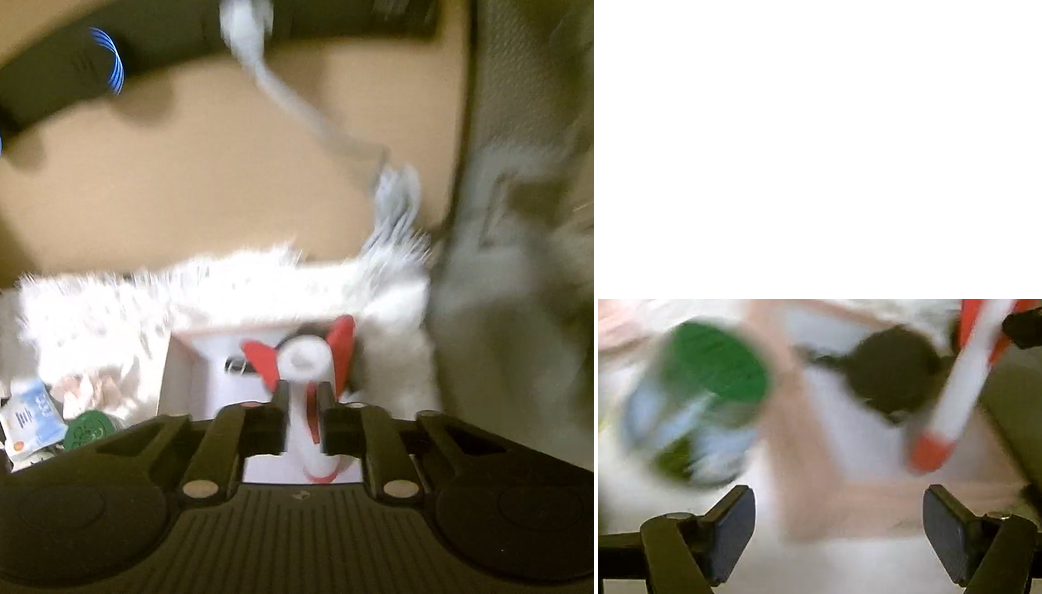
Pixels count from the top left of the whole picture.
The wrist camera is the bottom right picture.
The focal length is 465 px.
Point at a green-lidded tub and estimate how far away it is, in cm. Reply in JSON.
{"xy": [707, 395], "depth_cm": 22.7}
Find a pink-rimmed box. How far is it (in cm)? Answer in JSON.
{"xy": [790, 463], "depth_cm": 27.0}
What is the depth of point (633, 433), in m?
0.232
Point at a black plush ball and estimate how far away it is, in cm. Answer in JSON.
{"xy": [887, 370], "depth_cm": 40.3}
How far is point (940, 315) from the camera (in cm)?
53.1
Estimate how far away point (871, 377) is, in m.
0.395
